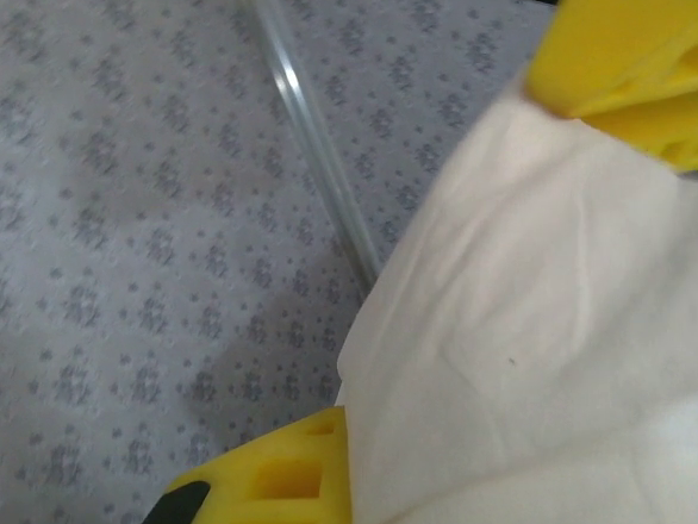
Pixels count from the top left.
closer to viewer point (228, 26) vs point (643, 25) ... point (643, 25)
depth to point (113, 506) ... 551 mm
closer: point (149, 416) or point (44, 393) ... point (44, 393)
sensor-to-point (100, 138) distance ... 528 mm
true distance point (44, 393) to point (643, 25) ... 583 mm
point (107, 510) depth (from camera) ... 546 mm
